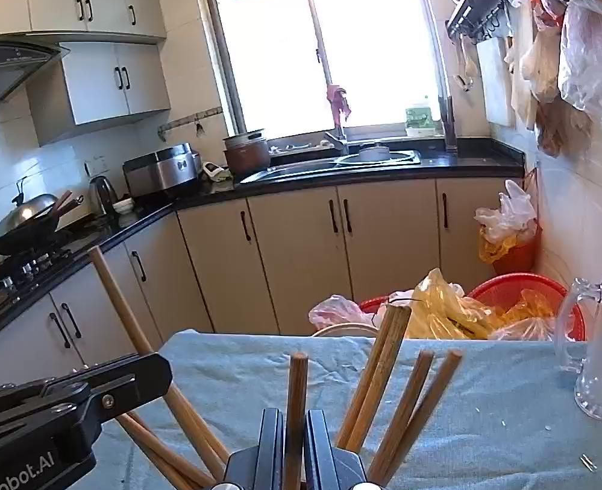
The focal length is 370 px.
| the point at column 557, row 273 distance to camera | 86.2 cm |
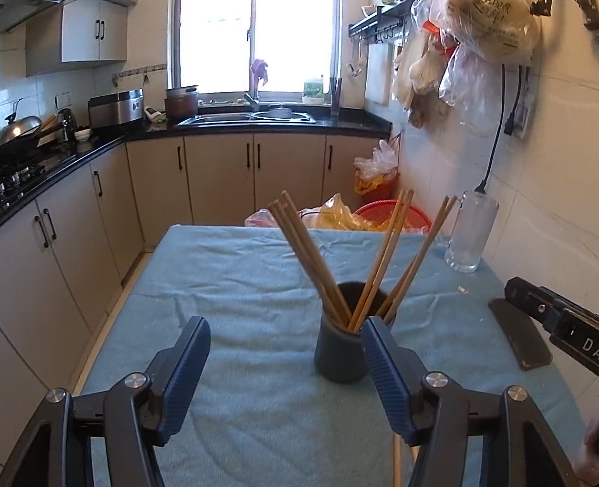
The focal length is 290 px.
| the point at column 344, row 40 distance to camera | 156.8 cm |
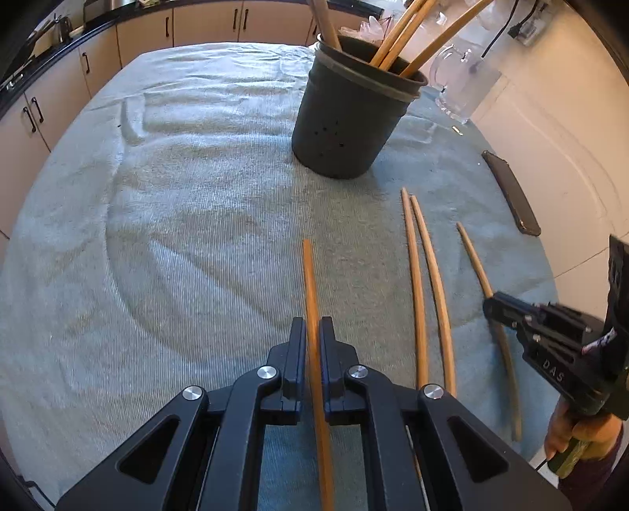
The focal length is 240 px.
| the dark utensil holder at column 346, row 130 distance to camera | 14.4 cm |
